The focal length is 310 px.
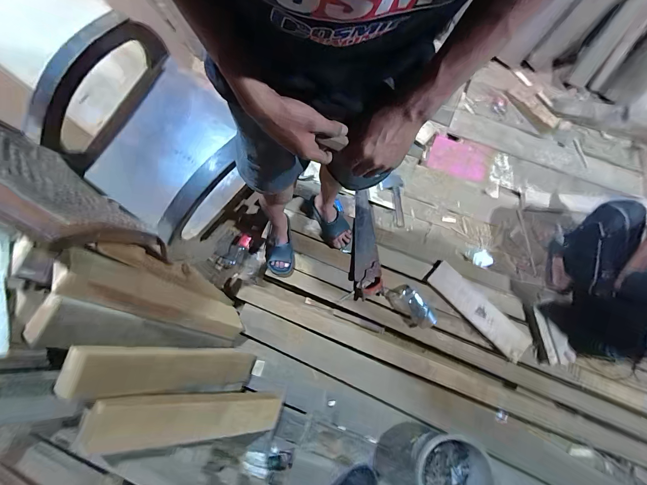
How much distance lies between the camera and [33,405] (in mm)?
762

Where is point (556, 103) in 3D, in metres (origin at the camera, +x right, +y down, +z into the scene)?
(1.225, -0.733, 1.643)

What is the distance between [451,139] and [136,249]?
151.6 cm

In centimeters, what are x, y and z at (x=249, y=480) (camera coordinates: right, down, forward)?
(-28.4, 92.0, 120.7)

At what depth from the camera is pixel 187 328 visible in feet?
3.654

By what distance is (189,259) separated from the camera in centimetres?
115.4

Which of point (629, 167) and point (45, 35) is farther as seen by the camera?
point (629, 167)

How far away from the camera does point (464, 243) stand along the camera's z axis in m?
1.463

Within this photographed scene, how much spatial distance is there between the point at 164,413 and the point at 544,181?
6.202ft

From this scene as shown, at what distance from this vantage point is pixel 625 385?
3.968ft

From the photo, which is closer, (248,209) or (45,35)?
(45,35)

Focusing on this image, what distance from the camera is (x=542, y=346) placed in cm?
124.5

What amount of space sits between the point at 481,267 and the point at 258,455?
123.1 centimetres

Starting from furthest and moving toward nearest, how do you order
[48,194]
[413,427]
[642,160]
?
[642,160] > [413,427] > [48,194]

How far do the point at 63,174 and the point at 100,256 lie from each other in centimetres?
26.7

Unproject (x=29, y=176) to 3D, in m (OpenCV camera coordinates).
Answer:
(-0.677, -0.151, 0.719)

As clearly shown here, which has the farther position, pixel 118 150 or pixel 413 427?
pixel 413 427

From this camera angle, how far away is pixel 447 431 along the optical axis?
3.775 ft

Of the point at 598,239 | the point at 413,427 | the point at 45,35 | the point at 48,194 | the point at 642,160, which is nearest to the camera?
the point at 48,194

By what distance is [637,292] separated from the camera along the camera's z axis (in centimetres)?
108.6

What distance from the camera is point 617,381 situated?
1227 millimetres

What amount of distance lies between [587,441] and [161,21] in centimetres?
240.4

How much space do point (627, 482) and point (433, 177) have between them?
4.852 ft
